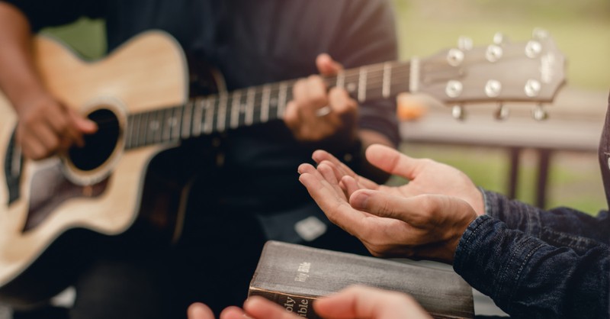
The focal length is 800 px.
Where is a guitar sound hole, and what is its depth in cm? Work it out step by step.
Location: (97, 142)
Edges: (80, 169), (113, 113)
Size in the image = √((113 - 80)² + (169 - 113)²) = 65 px
Actual size ≈ 9.5 cm
Depth = focal length × actual size / size in the image = 800 × 9.5 / 65 = 116.9 cm
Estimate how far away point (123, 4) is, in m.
1.278
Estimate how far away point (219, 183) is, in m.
1.172
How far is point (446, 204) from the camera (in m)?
0.674
